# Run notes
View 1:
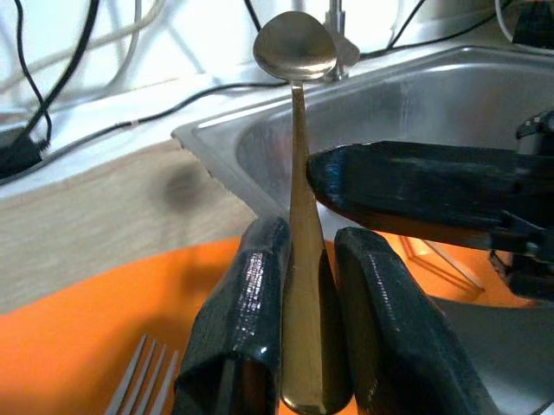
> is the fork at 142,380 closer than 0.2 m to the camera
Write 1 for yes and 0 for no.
1
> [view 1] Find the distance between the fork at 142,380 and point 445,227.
roughly 0.148 m
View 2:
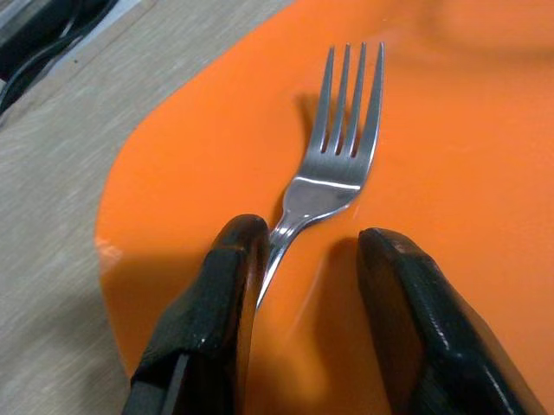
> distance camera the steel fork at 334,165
roughly 0.123 m
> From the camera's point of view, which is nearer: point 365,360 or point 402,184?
point 365,360
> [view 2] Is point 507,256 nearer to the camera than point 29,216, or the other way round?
point 507,256
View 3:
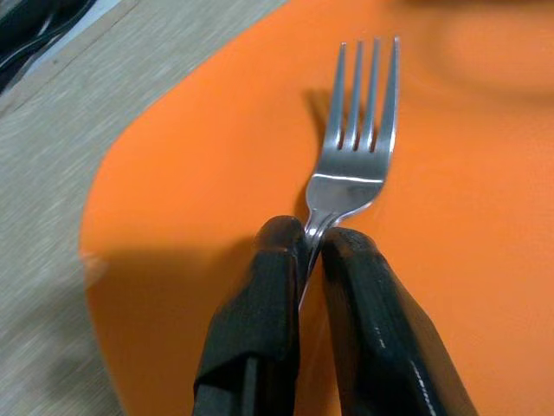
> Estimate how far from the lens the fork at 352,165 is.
roughly 0.126 m
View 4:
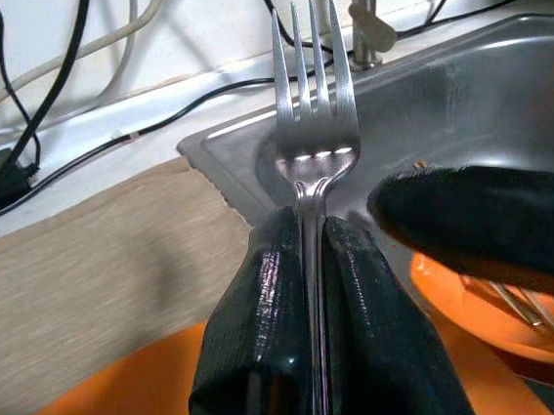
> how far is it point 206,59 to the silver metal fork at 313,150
roughly 0.371 m
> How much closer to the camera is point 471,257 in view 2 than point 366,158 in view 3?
0.029 m
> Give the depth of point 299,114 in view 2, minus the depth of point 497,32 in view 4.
-0.386 m
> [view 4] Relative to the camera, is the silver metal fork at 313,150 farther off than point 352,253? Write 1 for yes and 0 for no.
1
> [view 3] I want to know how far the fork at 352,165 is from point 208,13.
roughly 0.174 m
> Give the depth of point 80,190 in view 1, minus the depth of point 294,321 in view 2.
0.221 m
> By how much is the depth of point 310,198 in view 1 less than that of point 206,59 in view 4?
0.329 m
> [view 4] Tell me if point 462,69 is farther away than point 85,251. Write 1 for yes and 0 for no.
1
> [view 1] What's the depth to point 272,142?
roughly 0.449 m
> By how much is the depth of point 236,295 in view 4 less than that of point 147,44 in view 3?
0.174 m
